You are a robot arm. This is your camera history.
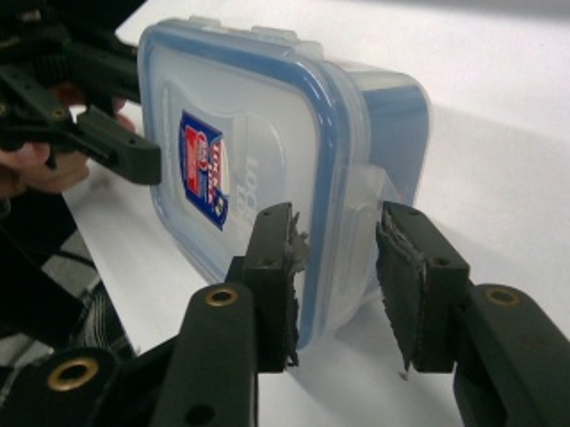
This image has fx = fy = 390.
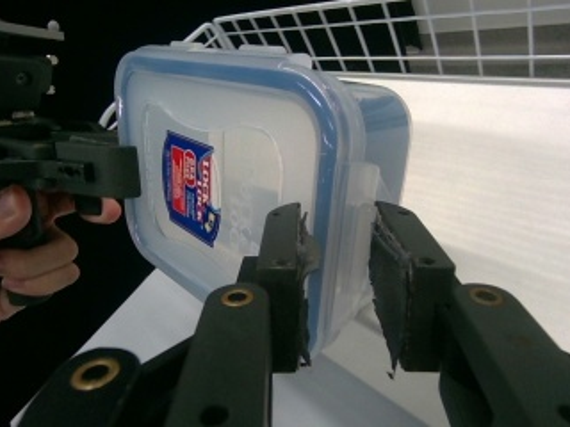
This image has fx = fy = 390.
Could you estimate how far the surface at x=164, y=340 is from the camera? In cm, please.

47.4cm.

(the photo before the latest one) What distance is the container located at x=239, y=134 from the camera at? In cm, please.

14.4cm.

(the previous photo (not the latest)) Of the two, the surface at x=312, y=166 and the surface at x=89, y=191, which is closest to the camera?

The surface at x=312, y=166.

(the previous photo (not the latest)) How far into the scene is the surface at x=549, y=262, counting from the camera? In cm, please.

13.0cm.

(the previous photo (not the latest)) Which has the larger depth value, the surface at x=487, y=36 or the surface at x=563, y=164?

The surface at x=487, y=36.

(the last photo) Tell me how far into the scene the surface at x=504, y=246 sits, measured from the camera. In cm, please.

33.7cm.

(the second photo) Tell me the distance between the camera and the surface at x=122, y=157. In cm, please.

17.6cm.

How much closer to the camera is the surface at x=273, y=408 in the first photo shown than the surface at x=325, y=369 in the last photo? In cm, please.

20.5cm.

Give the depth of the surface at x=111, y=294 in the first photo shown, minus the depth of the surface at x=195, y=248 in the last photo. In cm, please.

6.0cm.

